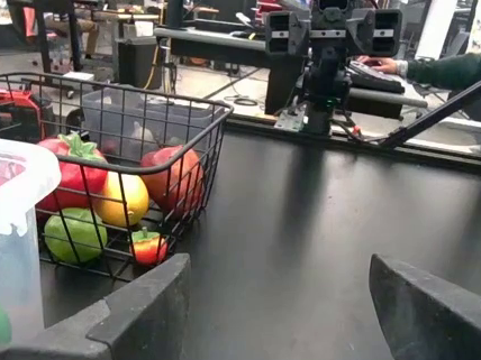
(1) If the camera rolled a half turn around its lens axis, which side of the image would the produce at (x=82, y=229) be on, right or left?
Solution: right
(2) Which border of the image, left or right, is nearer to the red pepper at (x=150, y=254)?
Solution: left
